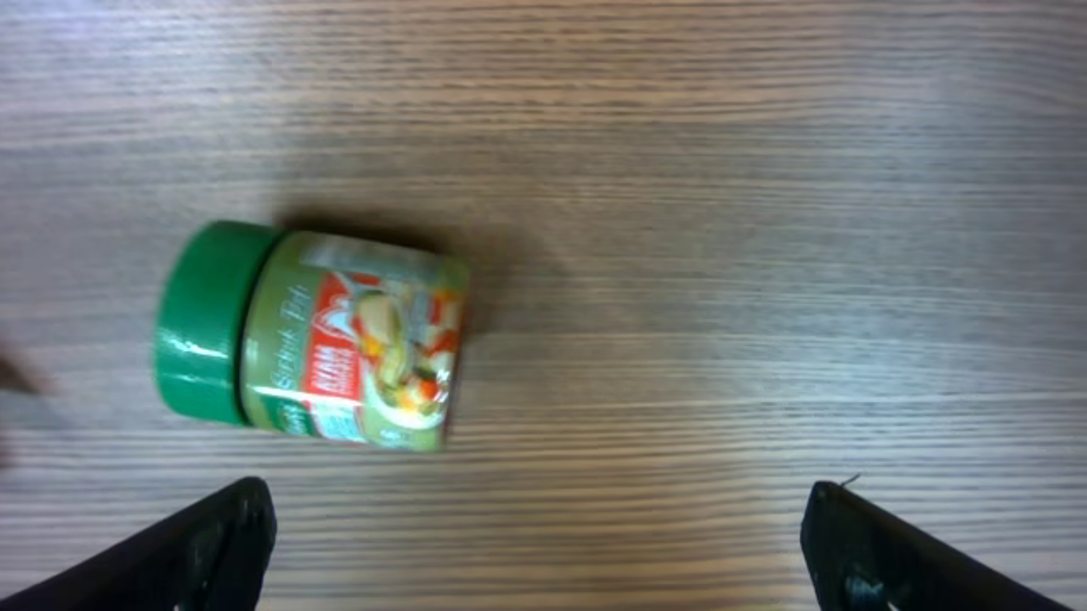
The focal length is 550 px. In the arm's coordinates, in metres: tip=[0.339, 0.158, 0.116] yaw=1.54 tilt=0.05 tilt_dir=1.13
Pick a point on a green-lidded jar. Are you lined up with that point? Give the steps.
Green-lidded jar: at (308, 333)
Going straight down, the gripper lands at: (524, 250)
Offset right in the image ≈ -0.063 m
Offset up in the image ≈ -0.005 m
Image right, in the arm's axes = (cos(yaw), sin(yaw)) = (cos(1.54), sin(1.54)) = (0.031, 1.000)
Image up, in the arm's axes = (-sin(yaw), cos(yaw)) = (-1.000, 0.031)
Move = offset right × image right + offset up × image up = -0.063 × (0.031, 1.000) + (-0.005) × (-1.000, 0.031) = (0.003, -0.063) m
Target = tip + move = (0.339, 0.158) + (0.003, -0.063) = (0.342, 0.095) m
Length of the move = √(0.003² + (-0.063)²) = 0.063 m
Lined up (within 0.02 m)? 0.063 ≥ 0.02, so no
